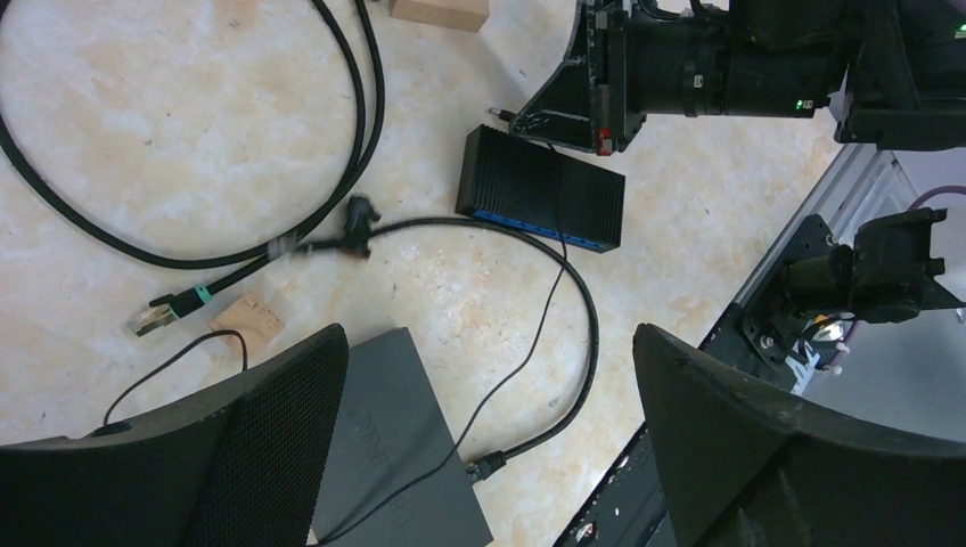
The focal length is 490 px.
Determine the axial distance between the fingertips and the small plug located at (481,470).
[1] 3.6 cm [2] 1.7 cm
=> 1
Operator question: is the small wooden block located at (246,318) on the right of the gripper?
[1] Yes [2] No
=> 2
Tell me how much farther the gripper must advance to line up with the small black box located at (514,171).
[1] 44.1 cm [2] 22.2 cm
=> 2
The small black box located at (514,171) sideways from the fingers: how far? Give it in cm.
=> 1.7 cm to the right.
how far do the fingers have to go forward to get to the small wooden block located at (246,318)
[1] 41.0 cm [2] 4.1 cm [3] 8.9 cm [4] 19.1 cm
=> 3
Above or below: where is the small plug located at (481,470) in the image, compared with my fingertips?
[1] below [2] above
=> 1
